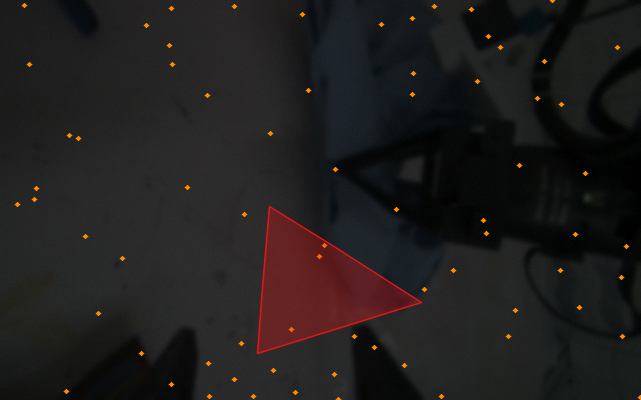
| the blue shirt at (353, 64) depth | 19.4 cm |
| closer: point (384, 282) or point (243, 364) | Point (243, 364) |
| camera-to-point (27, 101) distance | 13.2 cm |
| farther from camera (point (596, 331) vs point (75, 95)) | Point (596, 331) |
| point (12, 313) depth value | 13.6 cm |
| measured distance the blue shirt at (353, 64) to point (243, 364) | 20.8 cm |
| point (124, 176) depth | 16.4 cm |
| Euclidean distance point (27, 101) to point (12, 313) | 10.1 cm |
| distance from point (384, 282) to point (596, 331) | 52.7 cm |
